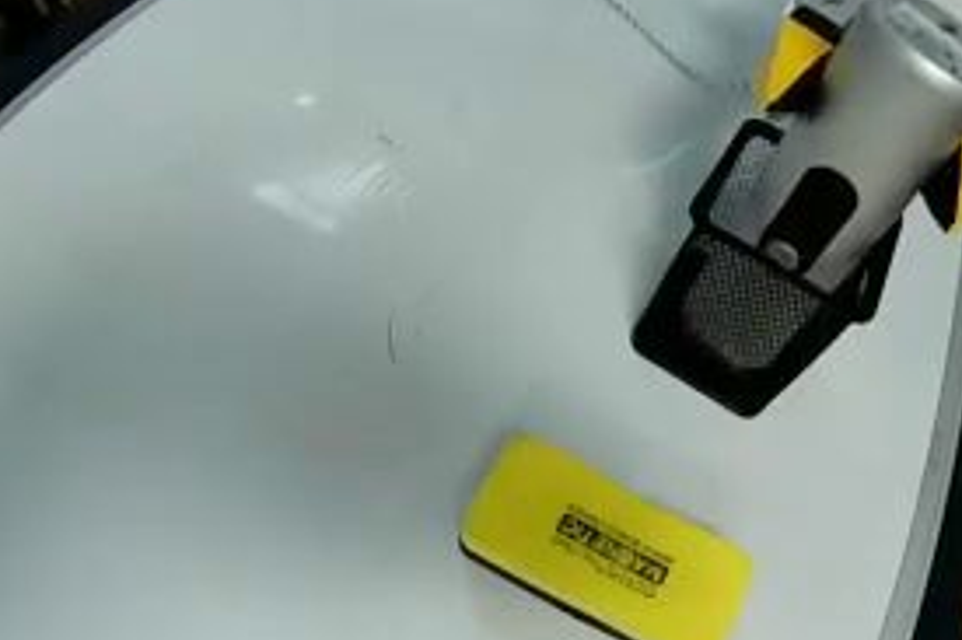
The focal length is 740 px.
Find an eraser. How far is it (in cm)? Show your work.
Pixel: (606, 550)
Endpoints: (482, 485), (734, 622)
Size in the image = √((734 − 482)² + (622 − 485)²) = 287 px
Physical size ≈ 11.1 cm
Depth = focal length × physical size ÷ size in the image = 740 × 11.1 ÷ 287 = 28.6 cm
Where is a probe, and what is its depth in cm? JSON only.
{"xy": [897, 113], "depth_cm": 18.3}
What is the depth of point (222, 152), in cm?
35.3
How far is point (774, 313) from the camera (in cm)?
27.2
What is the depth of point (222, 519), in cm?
27.5
